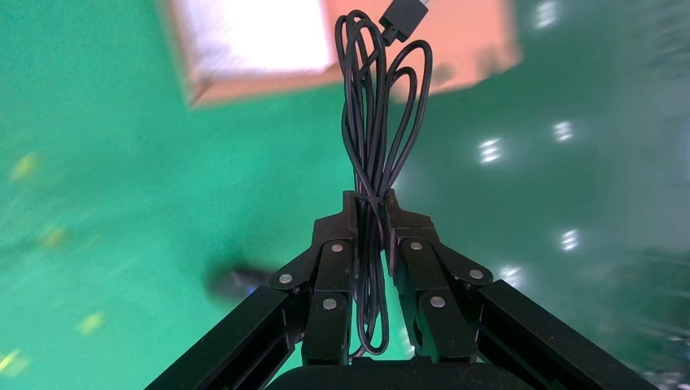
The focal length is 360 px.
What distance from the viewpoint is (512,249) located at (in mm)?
573

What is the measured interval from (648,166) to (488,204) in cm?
33.0

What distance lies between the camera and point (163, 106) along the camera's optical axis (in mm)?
322

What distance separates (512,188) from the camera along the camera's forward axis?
558 mm

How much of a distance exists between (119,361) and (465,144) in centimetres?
47.7

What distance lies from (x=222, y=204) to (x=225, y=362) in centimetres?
29.7

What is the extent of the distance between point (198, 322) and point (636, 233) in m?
0.73

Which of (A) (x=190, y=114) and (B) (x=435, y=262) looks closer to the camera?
(B) (x=435, y=262)

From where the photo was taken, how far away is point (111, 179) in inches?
11.94

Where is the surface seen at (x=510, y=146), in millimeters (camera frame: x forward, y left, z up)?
(543, -251, 81)

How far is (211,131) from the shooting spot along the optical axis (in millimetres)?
346

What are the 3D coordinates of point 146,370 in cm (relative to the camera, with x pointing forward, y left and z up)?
(32.0, 18.3, -15.6)

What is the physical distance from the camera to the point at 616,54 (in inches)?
22.90

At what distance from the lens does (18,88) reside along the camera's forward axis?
27.1 cm

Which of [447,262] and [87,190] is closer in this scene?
[447,262]

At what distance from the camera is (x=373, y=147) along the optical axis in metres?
0.14

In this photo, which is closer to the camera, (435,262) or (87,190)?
(435,262)

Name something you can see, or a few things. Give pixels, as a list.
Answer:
- black rectangular USB plug (403, 17)
- thin black cord (377, 106)
